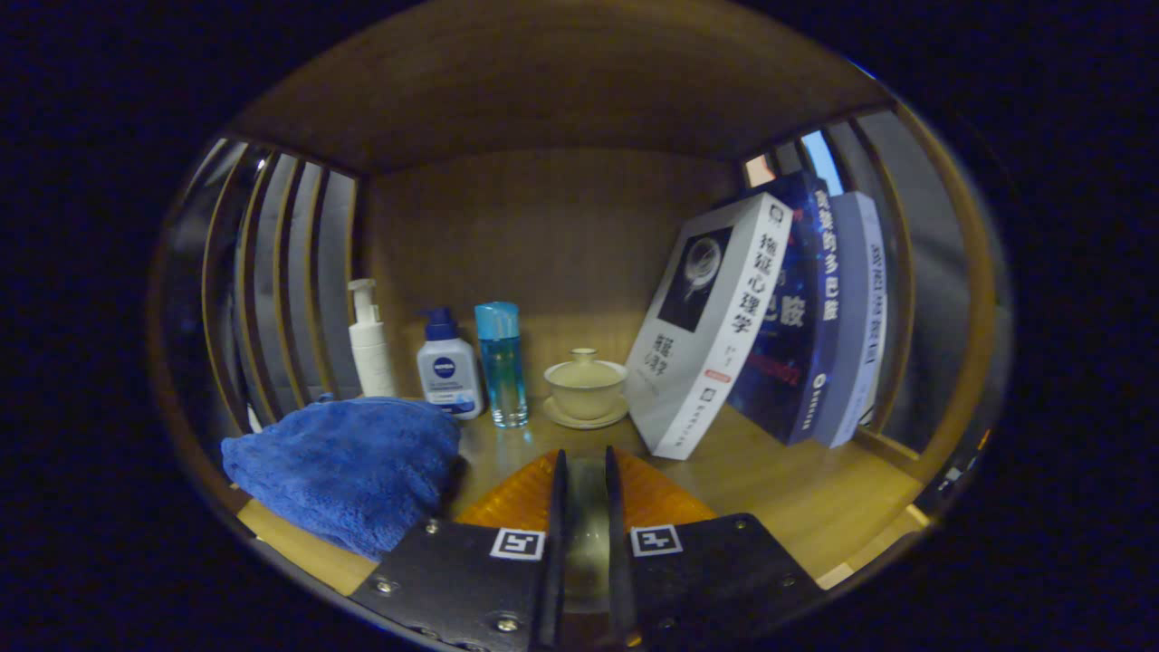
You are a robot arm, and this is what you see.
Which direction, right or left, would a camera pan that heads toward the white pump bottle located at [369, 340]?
left
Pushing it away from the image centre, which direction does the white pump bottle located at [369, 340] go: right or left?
left
